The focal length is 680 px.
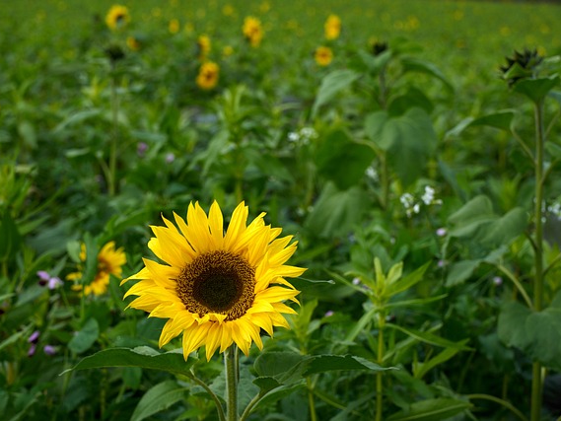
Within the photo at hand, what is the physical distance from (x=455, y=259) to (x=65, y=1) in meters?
9.14

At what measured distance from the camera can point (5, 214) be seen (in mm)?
1739

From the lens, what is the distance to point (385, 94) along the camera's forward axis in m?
2.34

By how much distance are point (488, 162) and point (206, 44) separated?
87.4 inches

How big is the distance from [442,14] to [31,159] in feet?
34.4

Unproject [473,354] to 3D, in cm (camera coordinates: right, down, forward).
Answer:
(51, 38, 179)

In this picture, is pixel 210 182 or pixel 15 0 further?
pixel 15 0

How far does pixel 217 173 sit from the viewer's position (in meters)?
2.30

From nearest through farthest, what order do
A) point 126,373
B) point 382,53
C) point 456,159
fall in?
1. point 126,373
2. point 382,53
3. point 456,159

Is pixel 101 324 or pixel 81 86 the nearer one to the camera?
pixel 101 324

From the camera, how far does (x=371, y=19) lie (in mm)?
10449

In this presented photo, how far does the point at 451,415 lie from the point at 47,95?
13.2 ft

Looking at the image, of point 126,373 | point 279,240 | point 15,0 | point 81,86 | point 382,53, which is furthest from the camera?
point 15,0

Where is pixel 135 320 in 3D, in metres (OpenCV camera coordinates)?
(-0.32, 0.24, 1.49)

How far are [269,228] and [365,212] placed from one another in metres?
1.19

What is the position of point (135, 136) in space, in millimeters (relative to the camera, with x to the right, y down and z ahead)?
(-524, -267, 2444)

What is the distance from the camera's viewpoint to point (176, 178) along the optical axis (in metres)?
2.37

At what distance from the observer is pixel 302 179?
9.74 feet

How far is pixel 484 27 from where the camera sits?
11.0m

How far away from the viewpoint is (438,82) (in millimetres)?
4834

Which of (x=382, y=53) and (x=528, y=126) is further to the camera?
(x=528, y=126)

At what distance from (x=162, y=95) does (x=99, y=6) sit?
6.00m

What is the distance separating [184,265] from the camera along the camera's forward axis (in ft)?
3.52
